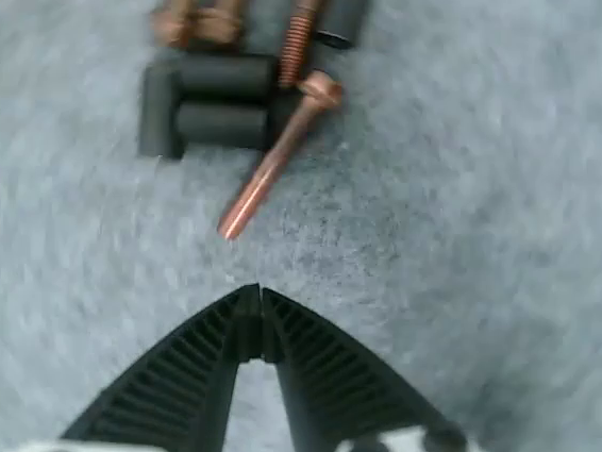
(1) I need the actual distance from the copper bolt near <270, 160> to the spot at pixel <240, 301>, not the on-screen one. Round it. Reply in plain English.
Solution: It comes to 8 cm.
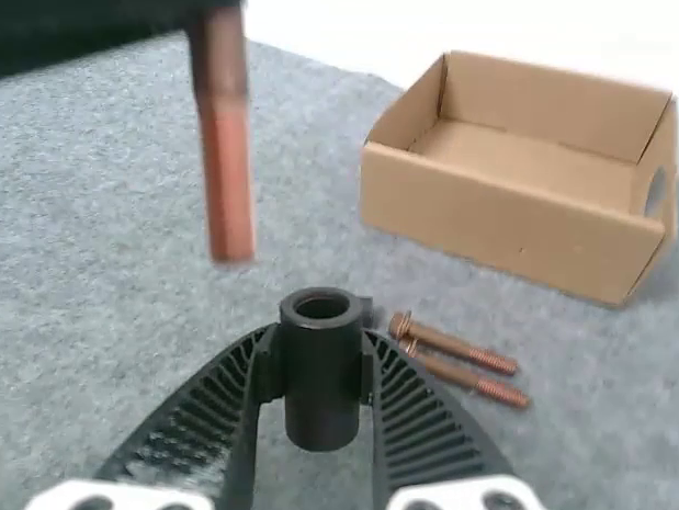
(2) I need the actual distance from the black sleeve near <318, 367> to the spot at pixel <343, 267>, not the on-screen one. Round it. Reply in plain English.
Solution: It comes to 23 cm.
